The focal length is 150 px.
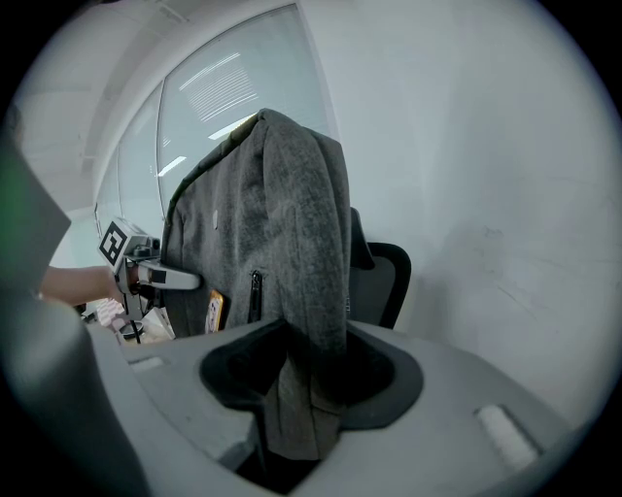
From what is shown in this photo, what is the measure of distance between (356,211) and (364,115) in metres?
0.398

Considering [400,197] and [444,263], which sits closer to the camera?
[444,263]

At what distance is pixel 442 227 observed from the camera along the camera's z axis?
15.30 inches

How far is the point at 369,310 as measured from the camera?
0.374 m

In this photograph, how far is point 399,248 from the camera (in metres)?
0.363

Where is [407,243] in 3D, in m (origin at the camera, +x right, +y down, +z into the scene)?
(0.366, -0.016, 0.505)

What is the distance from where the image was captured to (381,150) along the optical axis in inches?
17.17

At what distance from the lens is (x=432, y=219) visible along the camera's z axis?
1.406 ft

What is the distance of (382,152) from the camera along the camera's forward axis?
1.436ft

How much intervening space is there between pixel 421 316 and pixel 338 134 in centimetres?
80.6

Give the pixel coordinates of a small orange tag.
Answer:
[213,311]

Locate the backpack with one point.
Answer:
[261, 222]

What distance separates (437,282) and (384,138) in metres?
0.552

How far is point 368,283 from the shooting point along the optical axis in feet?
1.285

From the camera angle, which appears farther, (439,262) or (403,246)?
(403,246)

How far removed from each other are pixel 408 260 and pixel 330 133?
0.504 meters

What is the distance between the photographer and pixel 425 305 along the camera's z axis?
0.493 meters

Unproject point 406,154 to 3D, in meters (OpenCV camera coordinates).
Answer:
(0.337, -0.330, 0.418)
